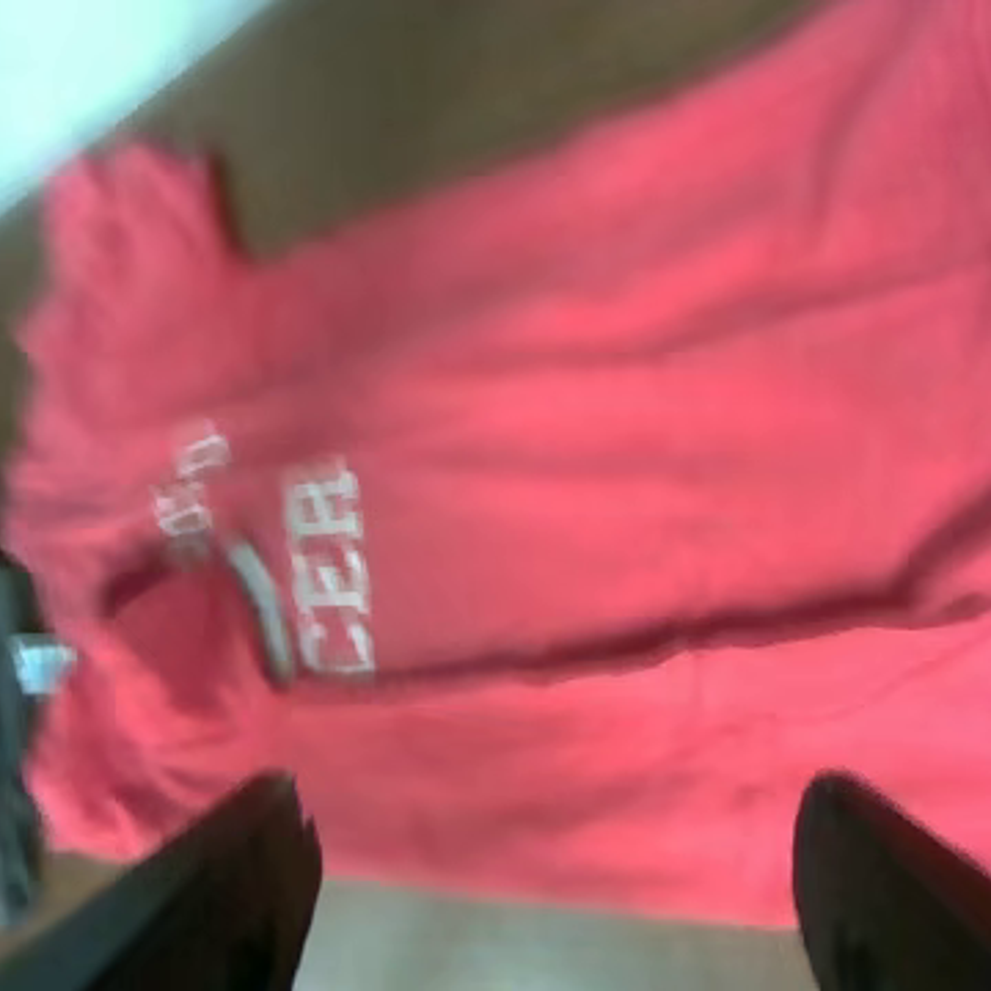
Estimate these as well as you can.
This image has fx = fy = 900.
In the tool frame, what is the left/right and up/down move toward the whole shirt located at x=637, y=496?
right 4 cm, then down 10 cm
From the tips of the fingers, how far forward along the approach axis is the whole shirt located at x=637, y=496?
29 cm
